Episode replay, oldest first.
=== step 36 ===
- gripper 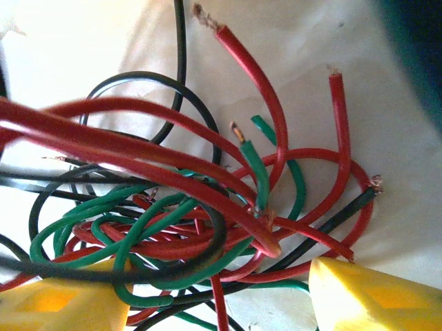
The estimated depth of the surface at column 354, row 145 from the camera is 8.2cm.
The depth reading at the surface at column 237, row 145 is 10.1cm.
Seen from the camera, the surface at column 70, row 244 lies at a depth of 12.0cm.
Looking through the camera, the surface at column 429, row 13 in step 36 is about 6.6cm away.
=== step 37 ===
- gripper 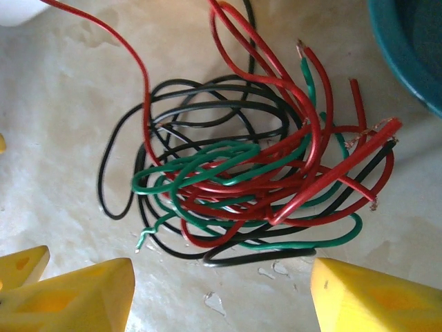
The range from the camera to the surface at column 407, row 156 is 12.7cm.
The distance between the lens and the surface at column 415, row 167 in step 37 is 12.6cm.
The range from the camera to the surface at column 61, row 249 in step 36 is 11.8cm.
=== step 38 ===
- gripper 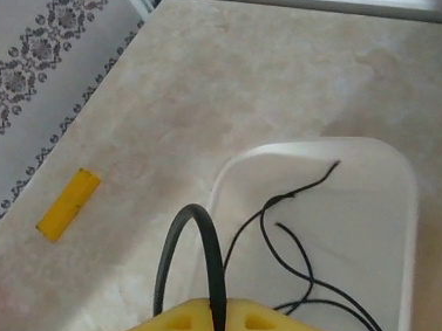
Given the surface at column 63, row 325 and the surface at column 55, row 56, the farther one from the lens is the surface at column 55, row 56.
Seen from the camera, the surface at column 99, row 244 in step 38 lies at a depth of 50.8cm.
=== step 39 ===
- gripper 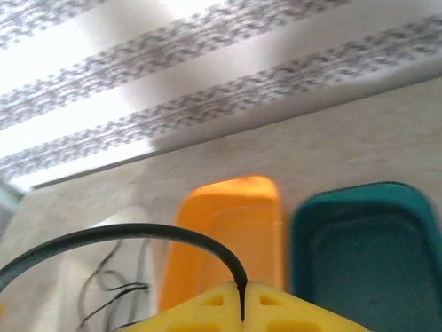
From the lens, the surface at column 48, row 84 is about 66.2cm away.
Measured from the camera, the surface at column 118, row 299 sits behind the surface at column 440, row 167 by 9.7cm.
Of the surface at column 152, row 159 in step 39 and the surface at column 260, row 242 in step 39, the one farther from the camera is the surface at column 152, row 159 in step 39.
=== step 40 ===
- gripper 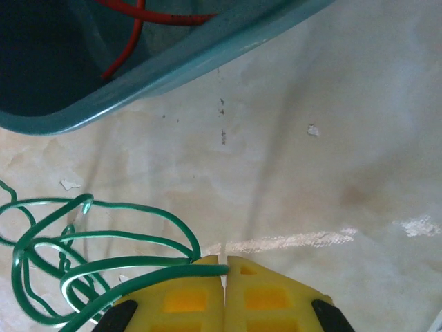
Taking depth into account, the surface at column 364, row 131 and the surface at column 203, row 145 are 7.1cm apart.
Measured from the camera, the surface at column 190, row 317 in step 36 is 13.5cm away.
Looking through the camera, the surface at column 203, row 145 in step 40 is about 13.4cm away.
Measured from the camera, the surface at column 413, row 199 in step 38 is 31.7cm away.
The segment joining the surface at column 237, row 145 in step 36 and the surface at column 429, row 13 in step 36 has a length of 6.4cm.
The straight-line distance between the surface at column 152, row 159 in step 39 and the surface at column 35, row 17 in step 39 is 32.8cm.
